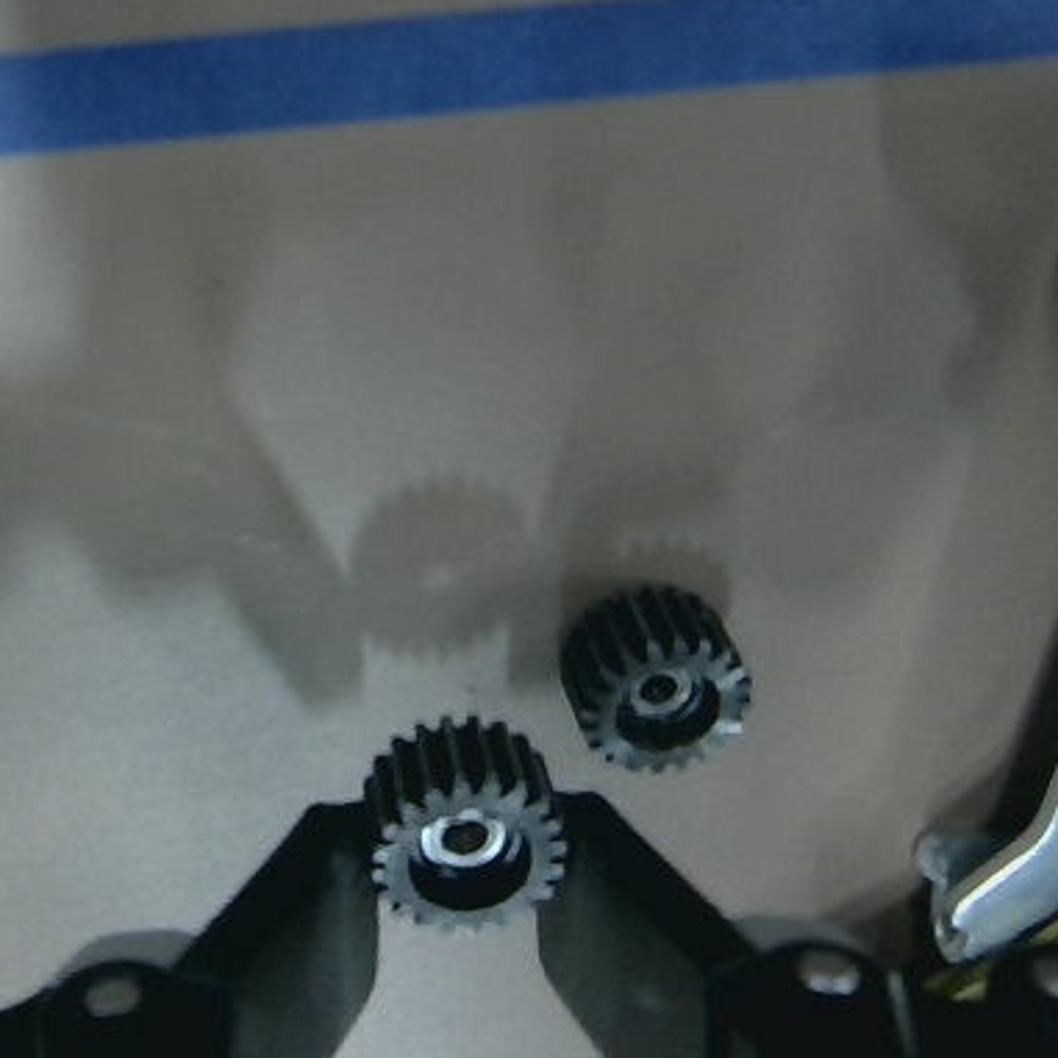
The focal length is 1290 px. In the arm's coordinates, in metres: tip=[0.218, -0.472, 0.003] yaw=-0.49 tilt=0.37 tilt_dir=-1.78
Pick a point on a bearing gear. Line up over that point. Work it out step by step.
Bearing gear: pixel (470, 848)
Spot straight below the gripper: (451, 858)
Gap right in the picture: about -0.001 m
Gap up in the picture: about 0.014 m
Picture right, in the arm's axes = (cos(yaw), sin(yaw)) = (cos(-0.49), sin(-0.49)) = (0.882, -0.471)
Picture up, in the arm's axes = (-sin(yaw), cos(yaw)) = (0.471, 0.882)
Move = gap right * picture right + gap up * picture up = -0.001 * (0.882, -0.471) + 0.014 * (0.471, 0.882) = (0.006, 0.013) m
Goal = tip + move = (0.218, -0.472) + (0.006, 0.013) = (0.224, -0.459) m
Distance to move = sqrt(0.006^2 + 0.013^2) = 0.014 m
Lined up already (within 0.02 m)? 0.014 < 0.02, so yes
